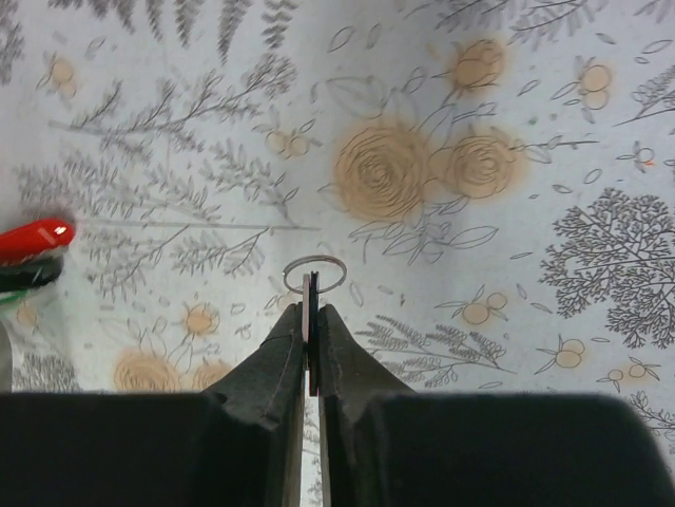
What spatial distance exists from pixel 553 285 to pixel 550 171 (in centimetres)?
5.0

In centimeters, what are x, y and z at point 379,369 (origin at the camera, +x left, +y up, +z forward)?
(-0.8, -2.3, 9.3)

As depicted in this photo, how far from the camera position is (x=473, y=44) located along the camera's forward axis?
0.181 m

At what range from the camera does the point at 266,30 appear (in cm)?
18.8

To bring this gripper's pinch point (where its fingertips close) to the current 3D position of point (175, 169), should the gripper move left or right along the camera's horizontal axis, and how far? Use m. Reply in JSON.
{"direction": "left", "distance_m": 0.067}

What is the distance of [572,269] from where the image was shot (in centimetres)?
20.2

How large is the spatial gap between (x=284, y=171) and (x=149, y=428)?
0.180 metres

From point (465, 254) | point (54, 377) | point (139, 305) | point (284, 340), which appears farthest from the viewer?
point (54, 377)

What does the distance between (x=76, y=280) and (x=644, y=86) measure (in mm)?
272

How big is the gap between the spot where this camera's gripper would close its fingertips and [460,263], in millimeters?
87

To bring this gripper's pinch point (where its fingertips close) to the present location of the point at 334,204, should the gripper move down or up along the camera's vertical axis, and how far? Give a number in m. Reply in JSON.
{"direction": "up", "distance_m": 0.042}

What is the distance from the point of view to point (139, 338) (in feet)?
0.786

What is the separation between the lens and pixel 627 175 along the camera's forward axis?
189 millimetres

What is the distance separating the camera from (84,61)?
200mm

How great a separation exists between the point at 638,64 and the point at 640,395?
0.474ft

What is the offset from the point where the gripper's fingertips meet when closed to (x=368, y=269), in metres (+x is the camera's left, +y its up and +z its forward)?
(-0.023, 0.012, 0.064)

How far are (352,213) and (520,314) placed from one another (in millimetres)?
89

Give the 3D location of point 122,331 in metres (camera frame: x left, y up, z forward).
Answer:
(0.116, -0.042, 0.239)

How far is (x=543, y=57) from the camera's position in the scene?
180mm

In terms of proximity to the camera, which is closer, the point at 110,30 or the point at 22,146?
the point at 110,30

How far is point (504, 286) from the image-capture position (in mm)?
208

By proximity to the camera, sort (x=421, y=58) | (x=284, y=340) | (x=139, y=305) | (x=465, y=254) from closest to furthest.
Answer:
(x=284, y=340) → (x=421, y=58) → (x=465, y=254) → (x=139, y=305)

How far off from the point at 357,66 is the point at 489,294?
0.115 m

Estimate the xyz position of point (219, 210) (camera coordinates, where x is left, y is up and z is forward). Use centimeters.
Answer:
(5.6, 2.0, 21.3)

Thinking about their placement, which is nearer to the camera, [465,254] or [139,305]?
[465,254]

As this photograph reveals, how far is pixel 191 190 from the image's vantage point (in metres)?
0.212

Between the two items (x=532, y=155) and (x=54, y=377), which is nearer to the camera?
(x=532, y=155)
